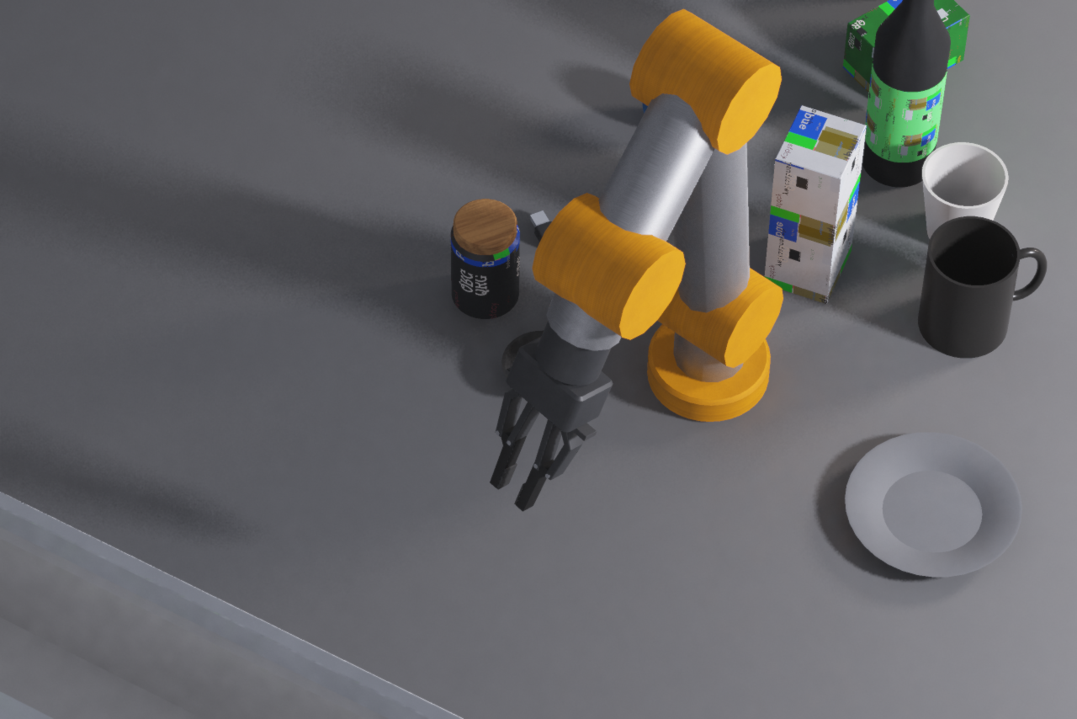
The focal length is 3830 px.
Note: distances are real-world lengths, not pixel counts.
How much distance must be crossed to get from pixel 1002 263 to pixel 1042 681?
457mm

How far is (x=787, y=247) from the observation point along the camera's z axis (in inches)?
151.46

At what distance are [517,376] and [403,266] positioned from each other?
0.448 metres

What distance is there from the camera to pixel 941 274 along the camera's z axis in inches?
148.53

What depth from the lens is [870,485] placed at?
3745 millimetres

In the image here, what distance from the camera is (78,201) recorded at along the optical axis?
13.010ft

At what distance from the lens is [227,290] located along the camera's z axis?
3897 millimetres

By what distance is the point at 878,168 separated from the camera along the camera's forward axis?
156.57 inches

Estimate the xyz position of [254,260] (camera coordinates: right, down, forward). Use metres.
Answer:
(-0.291, -0.101, 3.921)

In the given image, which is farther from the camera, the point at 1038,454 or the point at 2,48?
the point at 2,48

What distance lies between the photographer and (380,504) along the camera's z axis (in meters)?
3.738

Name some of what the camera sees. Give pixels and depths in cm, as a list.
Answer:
- mug (972,285): 376.4 cm
- box (814,203): 377.9 cm

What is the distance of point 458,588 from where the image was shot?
144.90 inches

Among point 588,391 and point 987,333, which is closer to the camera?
point 588,391

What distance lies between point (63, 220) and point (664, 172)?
81.9 cm

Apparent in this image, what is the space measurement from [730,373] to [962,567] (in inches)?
12.00

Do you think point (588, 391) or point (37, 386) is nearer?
point (588, 391)

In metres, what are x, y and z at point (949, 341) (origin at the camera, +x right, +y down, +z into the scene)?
(0.412, -0.018, 3.838)
